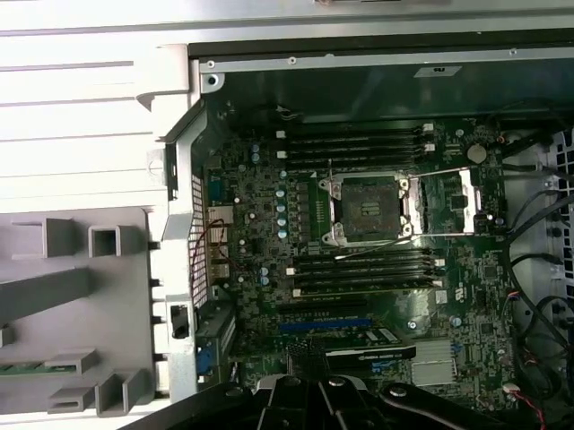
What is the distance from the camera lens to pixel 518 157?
38.6cm

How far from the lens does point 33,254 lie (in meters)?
0.34

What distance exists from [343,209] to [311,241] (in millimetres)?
46

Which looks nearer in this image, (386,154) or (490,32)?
(490,32)

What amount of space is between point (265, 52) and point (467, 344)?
0.34m

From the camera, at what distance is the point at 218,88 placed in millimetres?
216

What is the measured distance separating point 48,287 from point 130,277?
0.08m

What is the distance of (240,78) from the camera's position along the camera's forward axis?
227 millimetres

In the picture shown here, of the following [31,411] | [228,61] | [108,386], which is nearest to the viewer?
[228,61]

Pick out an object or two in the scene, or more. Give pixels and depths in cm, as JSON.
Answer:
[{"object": "thin green circuit strip", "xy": [27, 367], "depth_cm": 35.3}, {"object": "green motherboard", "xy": [261, 270], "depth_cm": 35.2}, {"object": "dark square socket", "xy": [369, 209], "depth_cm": 36.2}]

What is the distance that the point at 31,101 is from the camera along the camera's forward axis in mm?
382

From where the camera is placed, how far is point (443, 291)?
0.36m

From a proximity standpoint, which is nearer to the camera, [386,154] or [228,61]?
[228,61]

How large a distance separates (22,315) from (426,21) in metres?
0.48

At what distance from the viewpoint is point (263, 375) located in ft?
1.17

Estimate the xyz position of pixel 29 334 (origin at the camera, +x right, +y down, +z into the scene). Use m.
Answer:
(-0.268, 0.121, 0.368)

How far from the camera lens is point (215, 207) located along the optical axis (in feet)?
1.08

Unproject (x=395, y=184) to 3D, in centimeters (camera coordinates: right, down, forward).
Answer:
(11.2, -3.5, 36.2)
